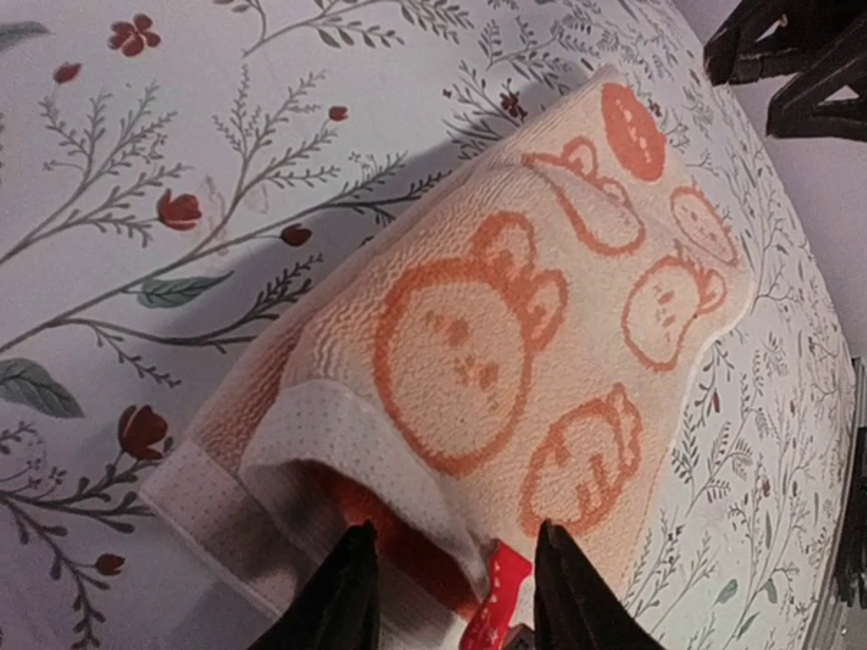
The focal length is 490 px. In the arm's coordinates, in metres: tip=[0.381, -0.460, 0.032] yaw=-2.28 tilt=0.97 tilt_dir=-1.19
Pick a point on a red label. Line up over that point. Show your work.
Red label: at (509, 570)
Spot straight below the gripper: (454, 545)
Gap right in the picture ≈ 0.018 m
Gap up in the picture ≈ -0.009 m
Picture right, in the arm's axes = (cos(yaw), sin(yaw)) = (cos(-2.28), sin(-2.28)) = (-0.651, -0.759)
Picture up, in the arm's axes = (-sin(yaw), cos(yaw)) = (0.759, -0.651)
Move = gap right × picture right + gap up × picture up = 0.018 × (-0.651, -0.759) + (-0.009) × (0.759, -0.651) = (-0.019, -0.008) m
Target = tip + move = (0.381, -0.460) + (-0.019, -0.008) = (0.362, -0.468) m
Distance to move = √((-0.019)² + (-0.008)²) = 0.021 m
Lined up already (within 0.02 m)? 0.021 ≥ 0.02, so no
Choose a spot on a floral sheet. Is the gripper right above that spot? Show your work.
Floral sheet: at (219, 124)
Spot straight below the gripper: (454, 545)
Gap right in the picture ≈ -0.061 m
Gap up in the picture ≈ 0.100 m
Picture right, in the arm's axes = (cos(yaw), sin(yaw)) = (cos(-2.28), sin(-2.28)) = (-0.651, -0.759)
Picture up, in the arm's axes = (-sin(yaw), cos(yaw)) = (0.759, -0.651)
Move = gap right × picture right + gap up × picture up = -0.061 × (-0.651, -0.759) + 0.100 × (0.759, -0.651) = (0.116, -0.019) m
Target = tip + move = (0.381, -0.460) + (0.116, -0.019) = (0.497, -0.479) m
Distance to move = √(0.116² + (-0.019)²) = 0.118 m
Lined up (within 0.02 m)? 0.118 ≥ 0.02, so no
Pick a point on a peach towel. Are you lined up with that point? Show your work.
Peach towel: at (480, 380)
Spot straight below the gripper: (454, 545)
Gap right in the picture ≈ 0.008 m
Gap up in the picture ≈ 0.037 m
Picture right, in the arm's axes = (cos(yaw), sin(yaw)) = (cos(-2.28), sin(-2.28)) = (-0.651, -0.759)
Picture up, in the arm's axes = (-sin(yaw), cos(yaw)) = (0.759, -0.651)
Move = gap right × picture right + gap up × picture up = 0.008 × (-0.651, -0.759) + 0.037 × (0.759, -0.651) = (0.023, -0.030) m
Target = tip + move = (0.381, -0.460) + (0.023, -0.030) = (0.404, -0.490) m
Distance to move = √(0.023² + (-0.030)²) = 0.038 m
Lined up (within 0.02 m)? 0.038 ≥ 0.02, so no
